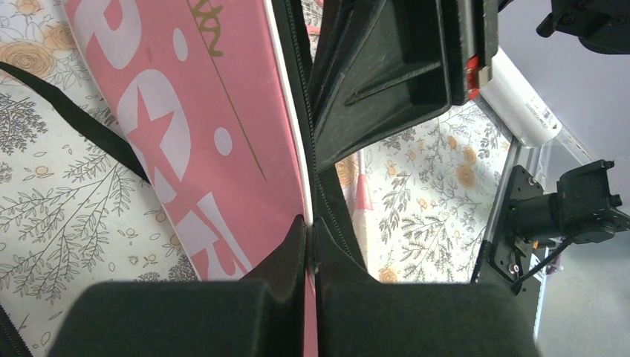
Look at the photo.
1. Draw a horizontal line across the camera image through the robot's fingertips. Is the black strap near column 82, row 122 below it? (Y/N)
N.
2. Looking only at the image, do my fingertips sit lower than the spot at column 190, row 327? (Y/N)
N.
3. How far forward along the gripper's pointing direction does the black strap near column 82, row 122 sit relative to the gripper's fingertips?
5 inches from the fingertips.
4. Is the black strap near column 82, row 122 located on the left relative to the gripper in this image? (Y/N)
Y
